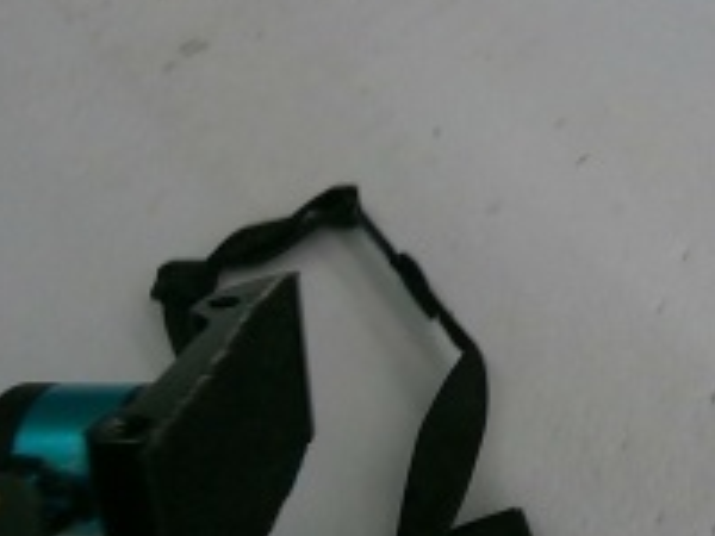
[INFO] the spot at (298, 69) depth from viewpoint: 255 mm.
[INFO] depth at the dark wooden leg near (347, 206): No dark wooden leg in view.
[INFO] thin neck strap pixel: (437, 405)
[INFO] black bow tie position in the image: Not in the image.
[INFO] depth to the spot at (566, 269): 211 mm.
